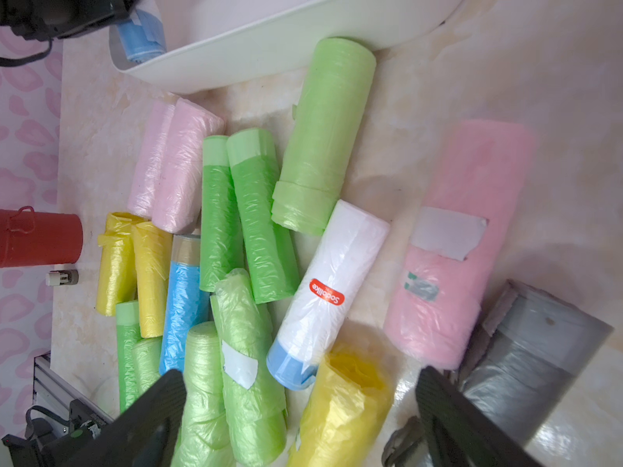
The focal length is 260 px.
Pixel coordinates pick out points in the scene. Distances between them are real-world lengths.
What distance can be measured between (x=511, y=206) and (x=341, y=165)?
110mm

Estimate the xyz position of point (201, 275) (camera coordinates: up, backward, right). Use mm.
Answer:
(-40, -259, -113)

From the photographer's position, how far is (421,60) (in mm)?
209

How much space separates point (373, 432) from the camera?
0.19 m

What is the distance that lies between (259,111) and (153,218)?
0.17 m

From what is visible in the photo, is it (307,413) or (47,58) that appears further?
(47,58)

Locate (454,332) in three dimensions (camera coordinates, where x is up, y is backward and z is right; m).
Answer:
(-0.053, -0.156, 0.082)

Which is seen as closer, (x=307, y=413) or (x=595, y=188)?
(x=595, y=188)

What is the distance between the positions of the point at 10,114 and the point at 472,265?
2.808ft

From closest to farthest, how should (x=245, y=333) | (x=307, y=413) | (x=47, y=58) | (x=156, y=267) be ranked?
(x=307, y=413), (x=245, y=333), (x=156, y=267), (x=47, y=58)

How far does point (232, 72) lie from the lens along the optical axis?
0.26 meters

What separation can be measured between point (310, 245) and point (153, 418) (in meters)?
0.18

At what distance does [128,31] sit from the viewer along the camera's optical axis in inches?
9.82

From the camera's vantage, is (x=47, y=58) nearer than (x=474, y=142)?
No

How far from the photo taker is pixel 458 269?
151 millimetres

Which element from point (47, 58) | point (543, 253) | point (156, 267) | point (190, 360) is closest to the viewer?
point (543, 253)

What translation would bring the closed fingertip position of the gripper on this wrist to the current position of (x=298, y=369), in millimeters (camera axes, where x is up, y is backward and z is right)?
(-50, -112, -6)

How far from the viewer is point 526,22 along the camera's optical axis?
0.18 metres

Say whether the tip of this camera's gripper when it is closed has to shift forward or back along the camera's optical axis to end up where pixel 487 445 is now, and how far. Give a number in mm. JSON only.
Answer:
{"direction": "back", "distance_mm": 31}

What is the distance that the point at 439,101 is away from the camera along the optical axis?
20.3 centimetres

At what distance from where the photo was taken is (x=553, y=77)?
17.5 centimetres

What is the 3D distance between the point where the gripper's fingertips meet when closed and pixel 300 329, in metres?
0.11

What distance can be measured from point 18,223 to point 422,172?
585 mm

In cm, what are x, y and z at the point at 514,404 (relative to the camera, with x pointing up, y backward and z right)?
(-8.6, -14.8, 10.9)

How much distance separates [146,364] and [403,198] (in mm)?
323

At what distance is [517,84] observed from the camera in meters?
0.18

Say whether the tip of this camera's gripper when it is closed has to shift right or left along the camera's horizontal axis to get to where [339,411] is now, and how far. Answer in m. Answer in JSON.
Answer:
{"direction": "right", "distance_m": 0.024}
